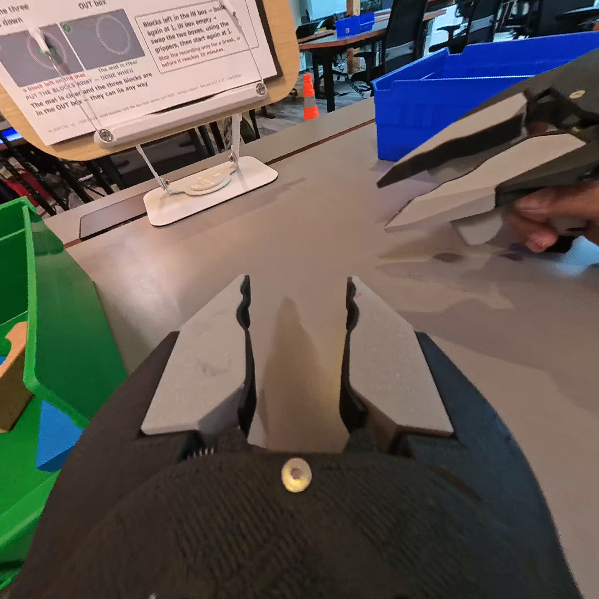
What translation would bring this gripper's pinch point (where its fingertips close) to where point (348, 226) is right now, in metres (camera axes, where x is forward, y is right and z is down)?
(0.154, 0.060, -0.074)

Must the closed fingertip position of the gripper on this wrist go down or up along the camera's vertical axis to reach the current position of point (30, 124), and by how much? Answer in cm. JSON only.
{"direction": "up", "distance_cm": 16.7}

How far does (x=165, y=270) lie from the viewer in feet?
1.009

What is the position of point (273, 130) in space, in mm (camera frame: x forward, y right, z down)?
(3385, -355, -2271)

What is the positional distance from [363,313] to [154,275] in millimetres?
289

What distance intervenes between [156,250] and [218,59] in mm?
245

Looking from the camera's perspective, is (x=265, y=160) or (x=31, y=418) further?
(x=265, y=160)

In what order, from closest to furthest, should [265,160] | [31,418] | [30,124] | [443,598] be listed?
[443,598] < [31,418] < [30,124] < [265,160]

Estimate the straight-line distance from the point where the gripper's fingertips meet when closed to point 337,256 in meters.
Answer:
0.131

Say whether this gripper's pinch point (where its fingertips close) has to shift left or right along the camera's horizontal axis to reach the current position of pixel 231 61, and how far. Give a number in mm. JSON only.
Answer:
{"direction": "left", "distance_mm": 82}

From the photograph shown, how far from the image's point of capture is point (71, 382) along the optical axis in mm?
119

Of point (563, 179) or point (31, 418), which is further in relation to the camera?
point (31, 418)

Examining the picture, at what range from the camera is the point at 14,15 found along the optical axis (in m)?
0.232

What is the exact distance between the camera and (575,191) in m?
0.151

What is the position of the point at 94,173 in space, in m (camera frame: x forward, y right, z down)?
(1.979, -1.610, -0.994)

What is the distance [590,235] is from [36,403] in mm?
449

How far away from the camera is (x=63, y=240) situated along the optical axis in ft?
1.361

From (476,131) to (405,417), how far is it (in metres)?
0.206

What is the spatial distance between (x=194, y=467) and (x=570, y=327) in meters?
0.249

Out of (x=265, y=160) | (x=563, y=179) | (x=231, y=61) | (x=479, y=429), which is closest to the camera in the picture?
(x=479, y=429)

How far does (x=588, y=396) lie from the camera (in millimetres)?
149

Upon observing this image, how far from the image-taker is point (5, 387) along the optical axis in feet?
0.637

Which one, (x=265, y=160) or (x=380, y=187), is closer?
(x=380, y=187)

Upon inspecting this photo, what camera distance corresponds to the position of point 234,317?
98mm

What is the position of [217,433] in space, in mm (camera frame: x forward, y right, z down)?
(67, -22, 35)

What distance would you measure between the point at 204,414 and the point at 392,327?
69 millimetres

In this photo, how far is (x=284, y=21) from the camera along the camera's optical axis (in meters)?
0.317
